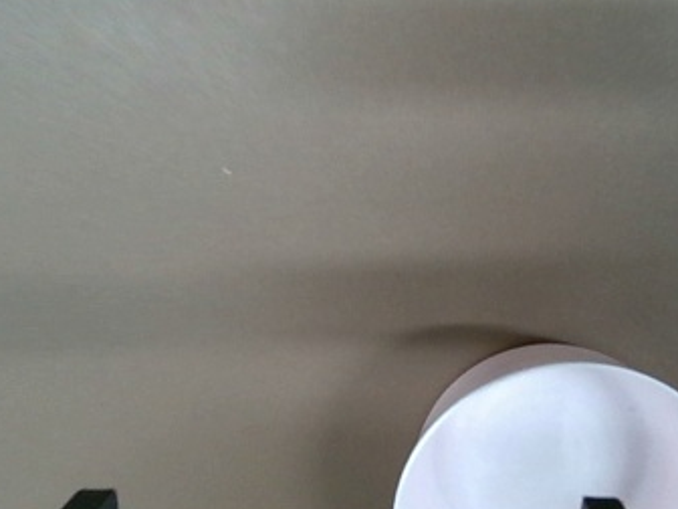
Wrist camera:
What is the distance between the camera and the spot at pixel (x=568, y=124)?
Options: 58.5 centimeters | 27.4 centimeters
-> 27.4 centimeters
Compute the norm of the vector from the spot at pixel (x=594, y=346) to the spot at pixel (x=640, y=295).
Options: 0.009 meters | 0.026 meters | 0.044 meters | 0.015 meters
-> 0.026 meters
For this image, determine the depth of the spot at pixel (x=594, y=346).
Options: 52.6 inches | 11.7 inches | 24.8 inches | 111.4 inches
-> 11.7 inches
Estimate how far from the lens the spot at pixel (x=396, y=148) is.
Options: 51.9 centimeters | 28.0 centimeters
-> 28.0 centimeters
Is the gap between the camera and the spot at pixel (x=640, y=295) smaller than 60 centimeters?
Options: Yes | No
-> Yes
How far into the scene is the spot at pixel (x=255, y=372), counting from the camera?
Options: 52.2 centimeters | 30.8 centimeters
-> 30.8 centimeters
